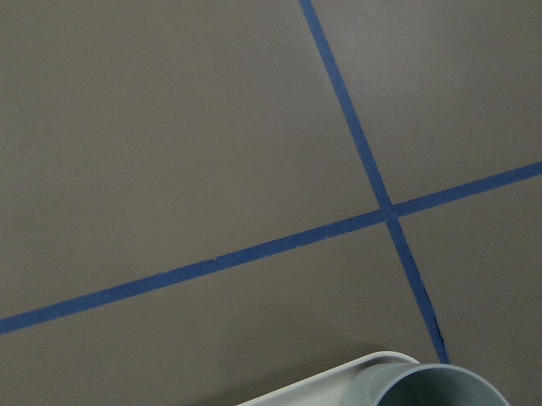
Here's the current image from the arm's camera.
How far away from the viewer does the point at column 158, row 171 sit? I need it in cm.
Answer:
~29.3 centimetres.
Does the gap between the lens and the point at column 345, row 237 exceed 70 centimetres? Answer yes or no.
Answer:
No.
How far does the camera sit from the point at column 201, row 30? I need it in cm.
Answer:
~32.6 centimetres.
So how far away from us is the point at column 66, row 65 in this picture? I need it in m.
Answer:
~0.312 metres.
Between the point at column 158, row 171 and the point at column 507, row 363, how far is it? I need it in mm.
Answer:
~281 millimetres.
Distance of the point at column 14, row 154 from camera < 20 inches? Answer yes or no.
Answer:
Yes.
